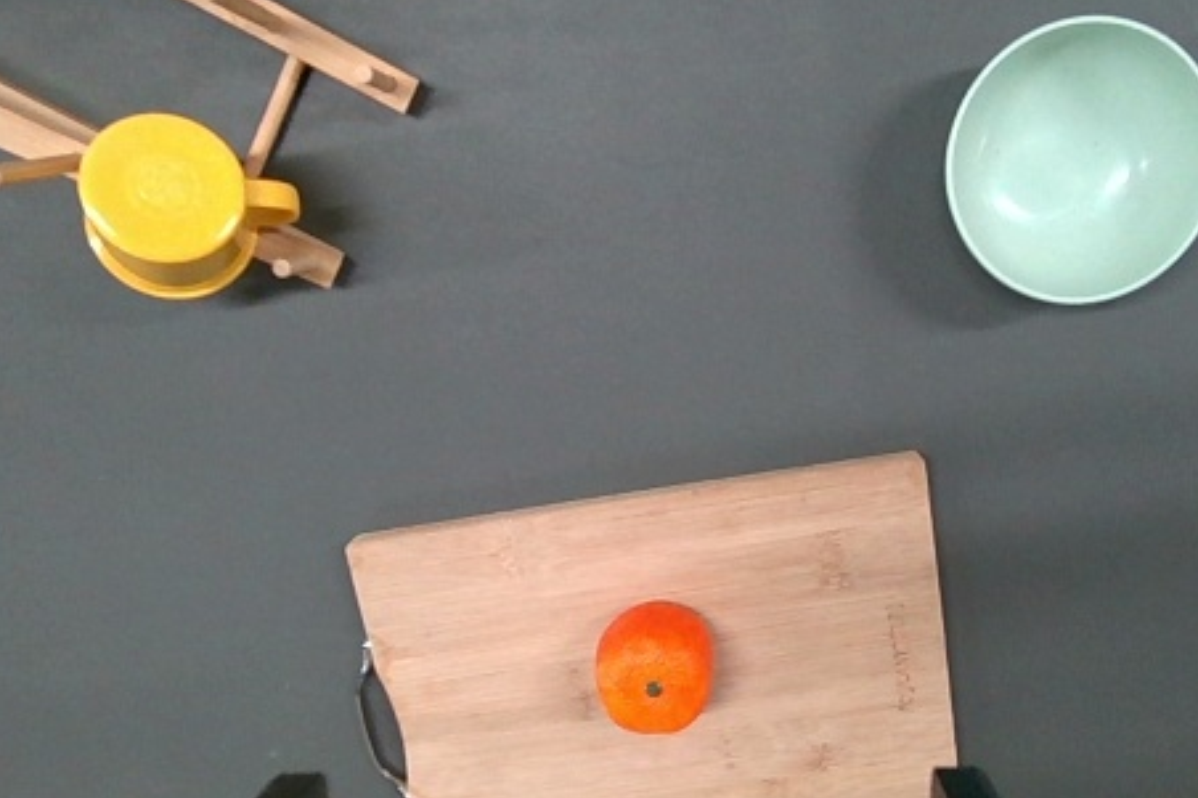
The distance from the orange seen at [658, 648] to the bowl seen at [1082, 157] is 34.0 centimeters.
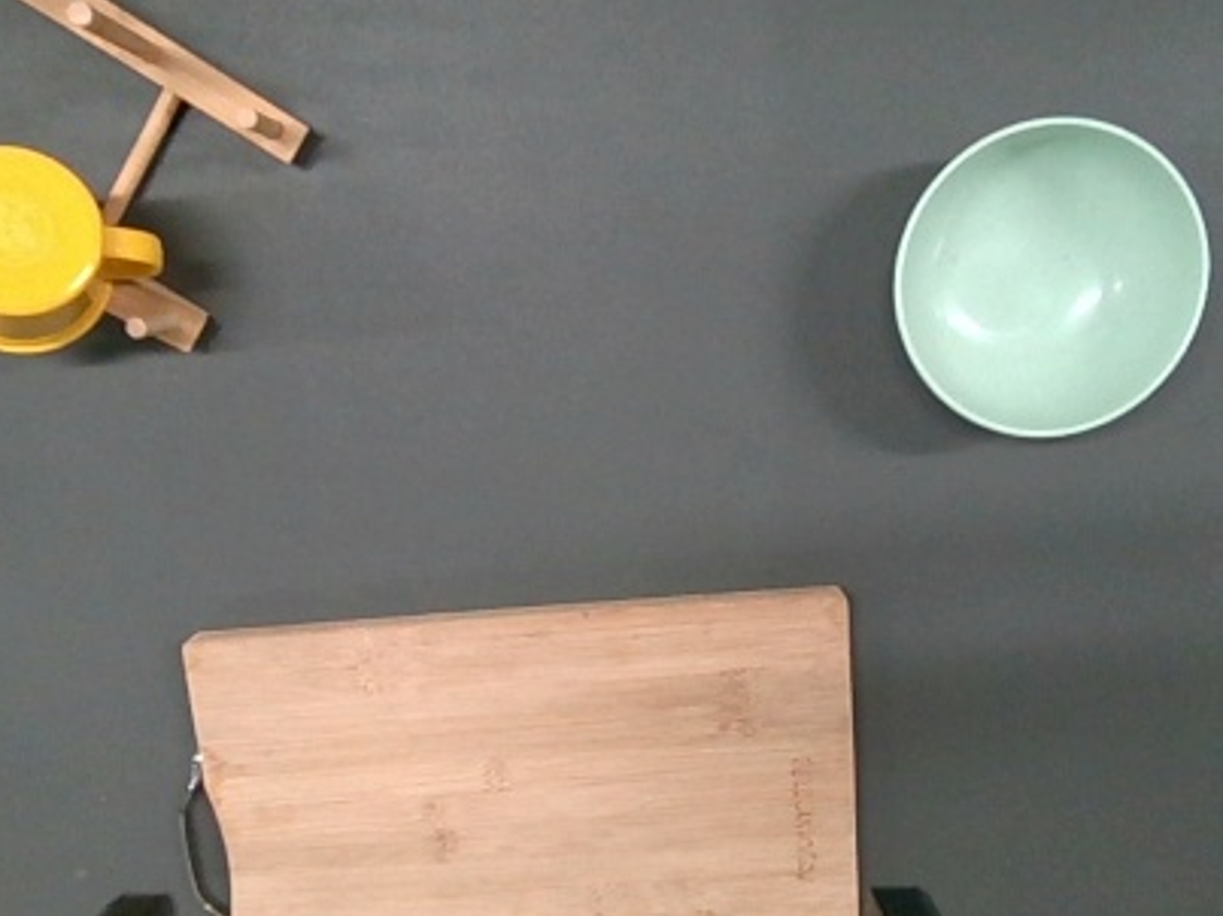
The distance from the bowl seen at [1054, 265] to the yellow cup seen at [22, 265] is 44.3 centimeters.
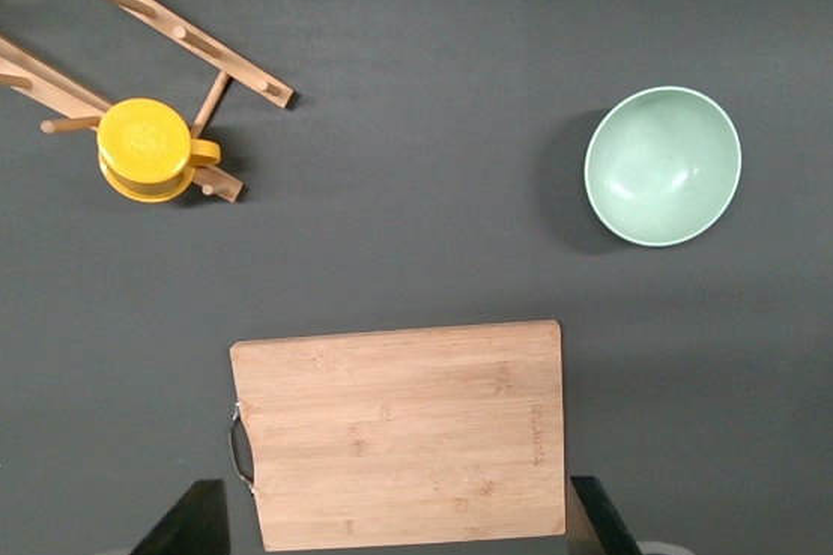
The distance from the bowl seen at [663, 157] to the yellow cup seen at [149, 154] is 44.4 centimeters.
